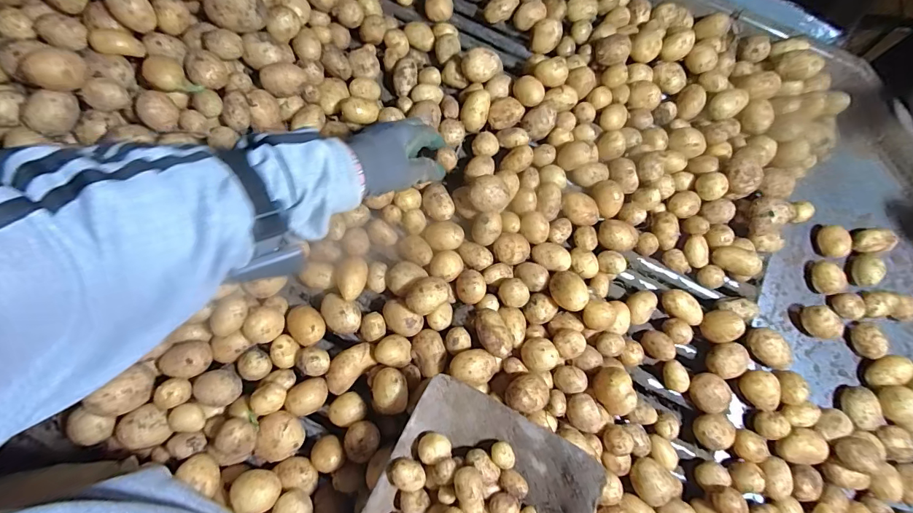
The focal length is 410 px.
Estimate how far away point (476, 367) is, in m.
0.466
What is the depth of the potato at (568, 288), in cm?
51.2
